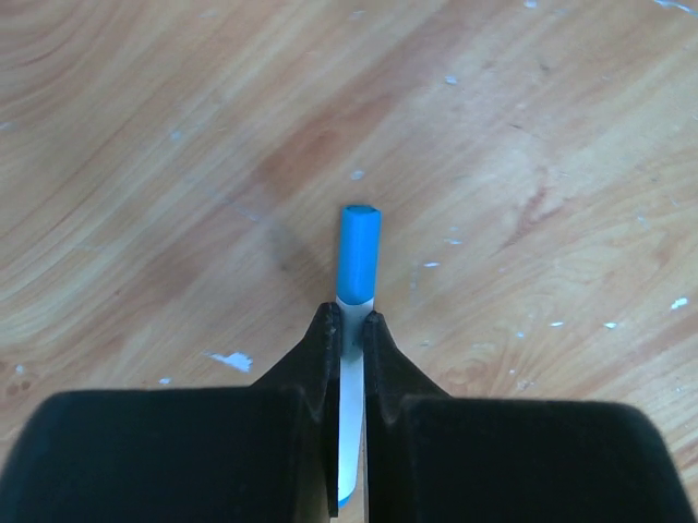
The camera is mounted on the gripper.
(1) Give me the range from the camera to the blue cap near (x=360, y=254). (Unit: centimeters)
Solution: 13.4 centimeters
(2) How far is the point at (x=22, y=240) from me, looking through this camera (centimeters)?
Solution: 13.7 centimeters
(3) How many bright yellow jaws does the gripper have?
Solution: Two, but they're black.
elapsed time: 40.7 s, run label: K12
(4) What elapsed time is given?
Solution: The elapsed time given is 40.7 s.
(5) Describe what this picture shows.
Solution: A black two-jawed gripper is around a white, pen-like object with a blue end, above a worn wood-grain surface with pale chips and marks.
